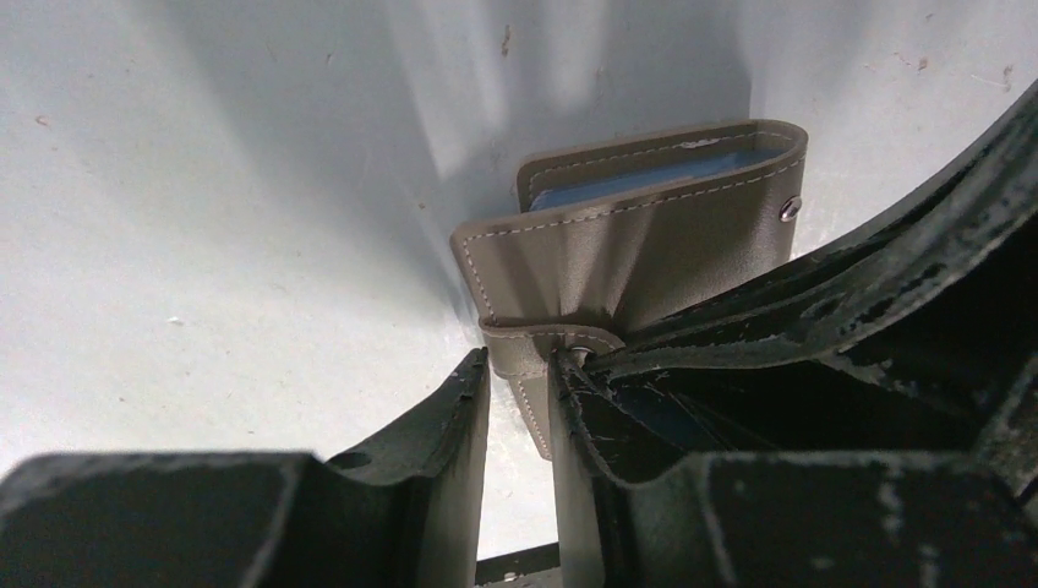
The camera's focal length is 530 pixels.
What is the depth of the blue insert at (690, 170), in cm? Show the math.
Actual size ≈ 6.3 cm
Opposite edges: (532, 202), (780, 152)
Size in the image = √((780 − 532)² + (202 − 152)²) = 253 px
Distance = focal length × actual size ÷ size in the image = 530 × 6.3 ÷ 253 = 13.2 cm
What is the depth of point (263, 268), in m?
0.13
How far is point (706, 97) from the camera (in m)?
0.12
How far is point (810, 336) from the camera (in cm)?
7.5
